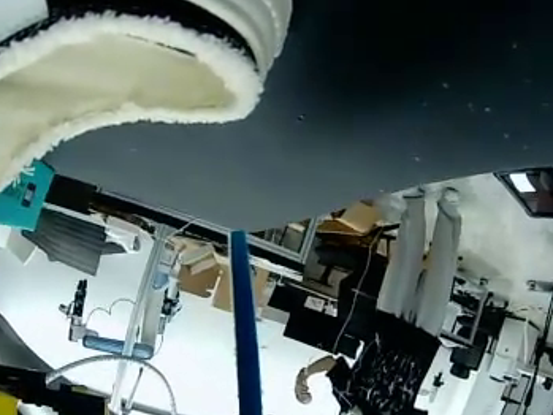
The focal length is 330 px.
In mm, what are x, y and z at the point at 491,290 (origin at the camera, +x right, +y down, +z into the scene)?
(2328, 728, 2954)

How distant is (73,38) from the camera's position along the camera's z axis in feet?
0.240

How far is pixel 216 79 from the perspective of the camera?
111 mm

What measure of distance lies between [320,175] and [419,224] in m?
1.766

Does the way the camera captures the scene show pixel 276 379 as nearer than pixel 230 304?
No

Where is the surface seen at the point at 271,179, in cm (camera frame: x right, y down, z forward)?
(-0.4, -2.8, 33.4)

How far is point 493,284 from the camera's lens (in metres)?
2.809

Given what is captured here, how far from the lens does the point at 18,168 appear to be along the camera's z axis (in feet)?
0.403

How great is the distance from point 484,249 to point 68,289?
3711 mm

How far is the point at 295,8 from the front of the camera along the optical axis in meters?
0.117

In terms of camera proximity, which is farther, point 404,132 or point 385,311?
point 385,311

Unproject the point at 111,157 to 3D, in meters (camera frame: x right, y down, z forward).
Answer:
(-0.224, -0.080, 0.423)

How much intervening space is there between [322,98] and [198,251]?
60.00 inches

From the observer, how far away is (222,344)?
9.557 feet

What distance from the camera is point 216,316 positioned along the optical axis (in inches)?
115.76

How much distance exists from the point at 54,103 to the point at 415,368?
186.6 cm

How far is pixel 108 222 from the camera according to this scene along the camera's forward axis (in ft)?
4.658

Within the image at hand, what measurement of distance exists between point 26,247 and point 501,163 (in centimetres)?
355.8

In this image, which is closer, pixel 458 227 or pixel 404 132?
pixel 404 132

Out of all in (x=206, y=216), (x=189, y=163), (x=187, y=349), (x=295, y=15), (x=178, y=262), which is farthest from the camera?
(x=187, y=349)

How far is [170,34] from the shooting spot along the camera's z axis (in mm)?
83

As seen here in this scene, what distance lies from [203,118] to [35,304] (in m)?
3.565

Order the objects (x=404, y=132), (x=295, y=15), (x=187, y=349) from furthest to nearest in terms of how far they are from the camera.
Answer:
(x=187, y=349), (x=404, y=132), (x=295, y=15)
